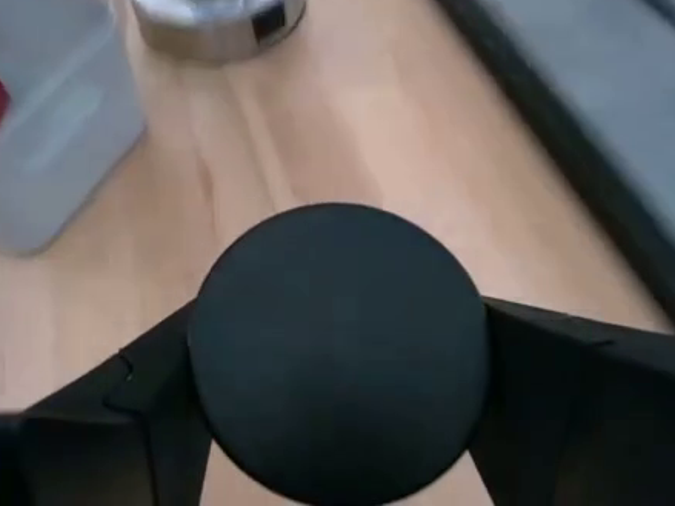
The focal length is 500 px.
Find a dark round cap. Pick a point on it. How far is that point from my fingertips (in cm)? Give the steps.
Where the fingertips would meet: pixel (330, 314), depth ≈ 10.9 cm
Dark round cap: pixel (340, 349), depth ≈ 8.1 cm
Forward = object depth - fingertip depth = 8.1 - 10.9 = -2.8 cm
Right of the fingertips ≈ -0.1 cm
Down from the fingertips ≈ 0.1 cm
Straight-line distance = √(forward² + right² + down²) = √((-2.8)² + (-0.1)² + 0.1²) = 2.8 cm
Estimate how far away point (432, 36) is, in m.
0.350
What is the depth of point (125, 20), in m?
0.390
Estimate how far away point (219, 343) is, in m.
0.082
